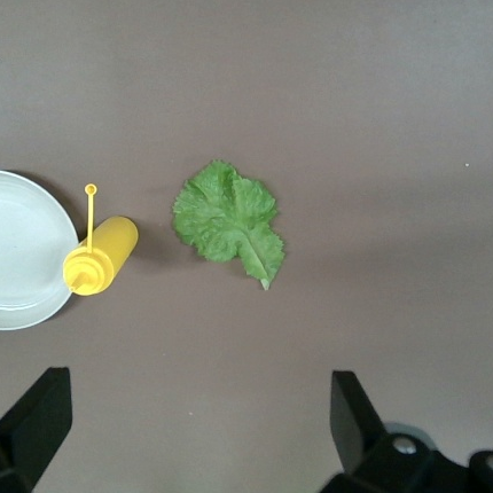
(1) Suppose another picture is butted against this photo's left edge. Is the yellow squeeze bottle @ (x=92, y=264) nearer that shared border than the opposite edge?
Solution: Yes
(2) Listing them left to right as the camera sees them, which should I name first, the lettuce leaf or the yellow squeeze bottle @ (x=92, y=264)?
Solution: The yellow squeeze bottle
